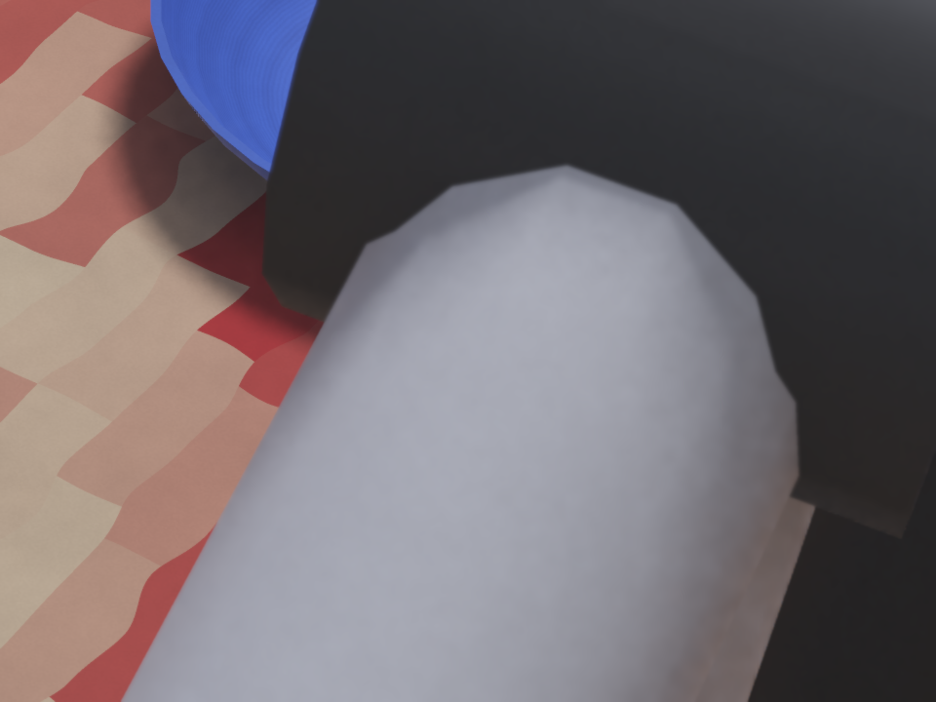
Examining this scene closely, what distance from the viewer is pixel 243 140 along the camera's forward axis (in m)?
0.84

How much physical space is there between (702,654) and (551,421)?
0.105 feet

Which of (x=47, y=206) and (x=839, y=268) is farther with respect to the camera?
(x=47, y=206)

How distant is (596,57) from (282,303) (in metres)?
0.06

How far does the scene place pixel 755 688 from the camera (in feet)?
1.69

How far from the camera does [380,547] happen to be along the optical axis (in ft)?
0.99

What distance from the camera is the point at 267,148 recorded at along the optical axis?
2.797ft

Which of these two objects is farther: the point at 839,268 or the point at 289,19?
the point at 289,19

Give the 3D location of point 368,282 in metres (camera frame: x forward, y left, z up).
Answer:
(0.325, 0.010, 0.007)

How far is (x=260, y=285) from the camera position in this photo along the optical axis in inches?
32.57

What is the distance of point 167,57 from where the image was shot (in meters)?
0.83

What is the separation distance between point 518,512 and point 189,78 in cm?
55.5

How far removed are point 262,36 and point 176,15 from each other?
1.45 inches

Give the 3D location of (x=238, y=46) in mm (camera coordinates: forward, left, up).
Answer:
(883, 65, 87)

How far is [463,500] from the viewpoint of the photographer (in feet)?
1.00

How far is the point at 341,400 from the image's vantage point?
1.028ft

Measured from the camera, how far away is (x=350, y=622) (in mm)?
298

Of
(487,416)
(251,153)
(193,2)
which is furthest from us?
(193,2)

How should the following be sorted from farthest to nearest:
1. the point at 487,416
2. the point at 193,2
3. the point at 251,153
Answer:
the point at 193,2, the point at 251,153, the point at 487,416

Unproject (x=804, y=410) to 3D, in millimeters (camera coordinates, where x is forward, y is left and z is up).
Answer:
(324, -35, -6)

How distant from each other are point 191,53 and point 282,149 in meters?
0.54

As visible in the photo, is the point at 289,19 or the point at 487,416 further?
the point at 289,19

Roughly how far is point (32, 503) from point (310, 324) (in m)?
0.10
